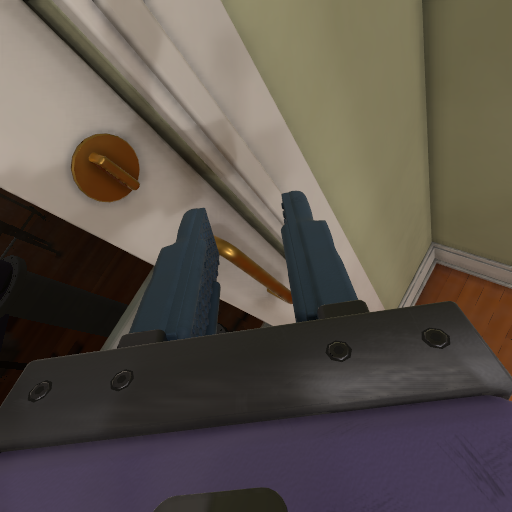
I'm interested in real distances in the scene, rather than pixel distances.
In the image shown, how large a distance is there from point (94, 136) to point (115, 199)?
0.160 ft

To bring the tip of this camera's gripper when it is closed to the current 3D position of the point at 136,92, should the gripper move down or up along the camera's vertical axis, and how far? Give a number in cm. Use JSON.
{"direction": "up", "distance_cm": 10.1}

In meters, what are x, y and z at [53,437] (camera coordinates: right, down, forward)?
(-0.036, 0.032, 0.057)

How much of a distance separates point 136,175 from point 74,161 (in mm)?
48

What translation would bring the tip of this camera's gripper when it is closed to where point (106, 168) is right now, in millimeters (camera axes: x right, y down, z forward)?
(-101, -47, 71)

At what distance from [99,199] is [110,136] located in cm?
4.8

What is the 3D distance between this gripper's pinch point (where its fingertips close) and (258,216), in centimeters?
20.9

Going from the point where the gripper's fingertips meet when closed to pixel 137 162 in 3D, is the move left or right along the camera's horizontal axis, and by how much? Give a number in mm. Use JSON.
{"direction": "left", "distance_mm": 93}

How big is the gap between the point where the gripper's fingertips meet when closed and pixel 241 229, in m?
0.24

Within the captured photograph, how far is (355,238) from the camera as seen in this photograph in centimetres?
61.6

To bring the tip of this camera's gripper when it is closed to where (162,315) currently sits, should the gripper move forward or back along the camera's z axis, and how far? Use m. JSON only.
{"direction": "back", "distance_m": 0.062}

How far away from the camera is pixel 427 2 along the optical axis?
1.569ft

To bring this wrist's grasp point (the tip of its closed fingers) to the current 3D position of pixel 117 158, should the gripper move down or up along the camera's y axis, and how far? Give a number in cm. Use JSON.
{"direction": "up", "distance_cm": 6.1}

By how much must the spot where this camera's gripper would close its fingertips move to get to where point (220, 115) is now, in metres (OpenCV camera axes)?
(-0.025, -0.098, 0.103)

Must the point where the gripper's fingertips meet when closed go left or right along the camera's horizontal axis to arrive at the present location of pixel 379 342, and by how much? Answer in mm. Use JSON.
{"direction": "right", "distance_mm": 27}

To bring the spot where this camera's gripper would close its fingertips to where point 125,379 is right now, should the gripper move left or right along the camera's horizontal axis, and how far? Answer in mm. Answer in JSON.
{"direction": "left", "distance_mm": 22}

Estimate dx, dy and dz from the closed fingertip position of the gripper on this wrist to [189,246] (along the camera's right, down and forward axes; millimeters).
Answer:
(-22, 11, -32)

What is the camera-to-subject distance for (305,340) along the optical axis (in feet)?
0.21

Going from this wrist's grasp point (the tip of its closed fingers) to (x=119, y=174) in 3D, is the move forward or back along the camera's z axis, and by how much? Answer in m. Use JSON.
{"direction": "forward", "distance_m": 0.079}

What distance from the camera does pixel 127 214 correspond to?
0.27 m
